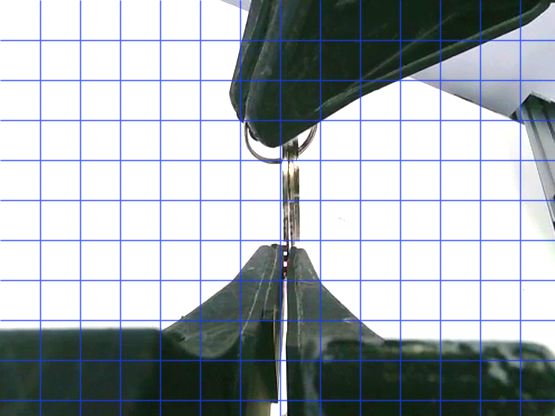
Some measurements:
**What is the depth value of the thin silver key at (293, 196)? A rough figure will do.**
approx. 13cm

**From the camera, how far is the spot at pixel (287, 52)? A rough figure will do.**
approx. 10cm

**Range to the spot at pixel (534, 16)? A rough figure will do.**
approx. 11cm

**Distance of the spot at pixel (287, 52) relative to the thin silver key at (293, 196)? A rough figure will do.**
approx. 5cm

